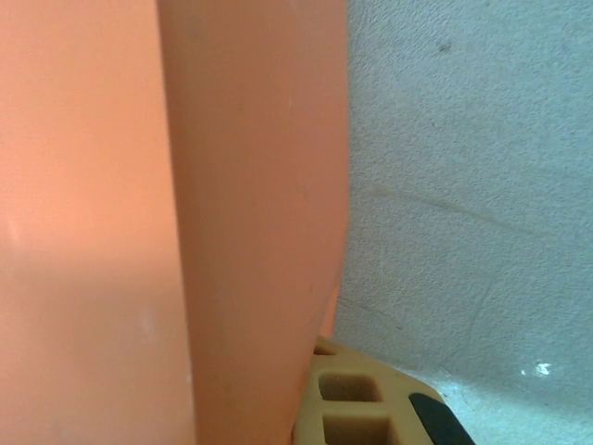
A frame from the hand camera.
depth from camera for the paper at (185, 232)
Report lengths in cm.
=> 4.1cm
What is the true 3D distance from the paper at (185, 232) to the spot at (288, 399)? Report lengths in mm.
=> 38mm
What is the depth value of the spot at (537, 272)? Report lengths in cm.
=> 8.3cm
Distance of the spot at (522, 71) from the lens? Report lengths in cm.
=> 7.7cm
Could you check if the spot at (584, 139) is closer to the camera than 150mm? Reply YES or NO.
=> YES
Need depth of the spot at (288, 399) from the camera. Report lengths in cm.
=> 6.3cm
